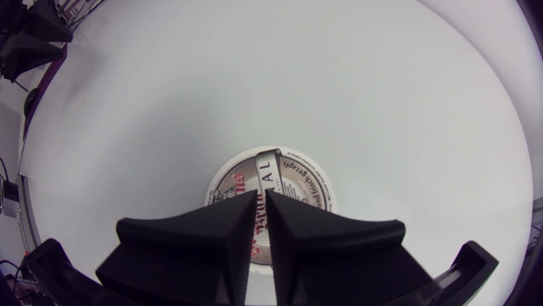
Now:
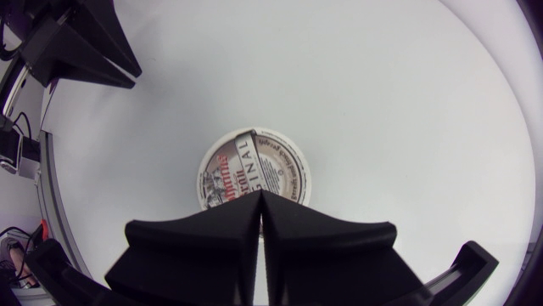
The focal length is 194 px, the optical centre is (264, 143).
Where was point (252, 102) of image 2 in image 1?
[140, 126]
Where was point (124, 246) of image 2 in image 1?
[78, 264]
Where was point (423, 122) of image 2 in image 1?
[325, 103]
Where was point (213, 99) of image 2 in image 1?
[116, 130]
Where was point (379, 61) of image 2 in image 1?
[264, 52]
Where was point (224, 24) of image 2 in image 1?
[131, 58]
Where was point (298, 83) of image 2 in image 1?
[175, 99]
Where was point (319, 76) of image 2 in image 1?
[195, 86]
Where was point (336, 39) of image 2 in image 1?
[219, 44]
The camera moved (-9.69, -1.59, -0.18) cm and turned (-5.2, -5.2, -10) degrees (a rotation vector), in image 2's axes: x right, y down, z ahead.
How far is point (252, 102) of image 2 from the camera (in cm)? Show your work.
In image 1: (140, 126)
Lens distortion: too large to triangulate
Depth ≈ 18.3 cm
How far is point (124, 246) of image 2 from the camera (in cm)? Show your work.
In image 1: (78, 264)
Lens distortion: too large to triangulate
Depth ≈ 16.2 cm
